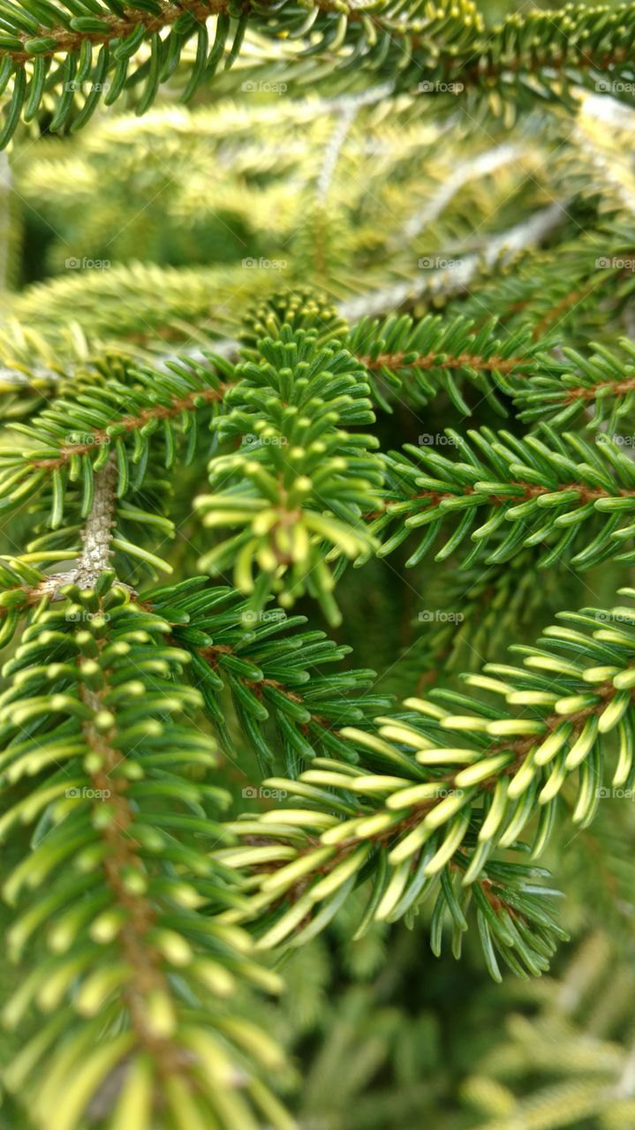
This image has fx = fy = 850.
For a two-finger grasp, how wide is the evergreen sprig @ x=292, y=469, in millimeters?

approximately 27 mm

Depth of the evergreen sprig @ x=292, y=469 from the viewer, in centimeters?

approximately 13.2 cm

